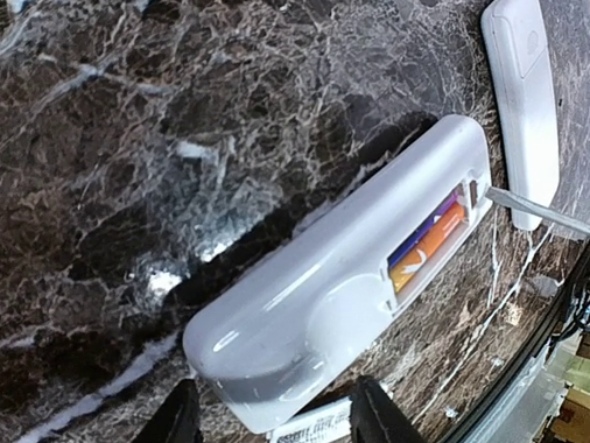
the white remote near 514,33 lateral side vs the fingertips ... right
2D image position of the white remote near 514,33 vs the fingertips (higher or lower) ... higher
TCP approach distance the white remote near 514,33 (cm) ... 9.9
